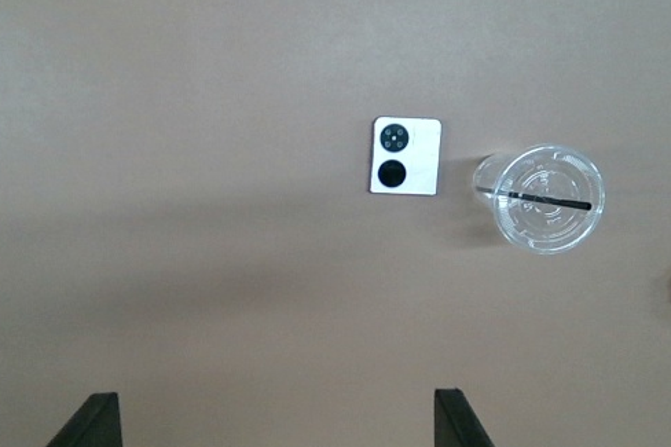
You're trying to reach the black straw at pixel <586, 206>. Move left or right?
Hmm, right.
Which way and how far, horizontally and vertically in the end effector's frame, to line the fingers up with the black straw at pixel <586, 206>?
Move 24.2 cm right and 2.6 cm up.
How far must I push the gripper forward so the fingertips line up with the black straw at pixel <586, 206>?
28.1 cm along the approach axis.
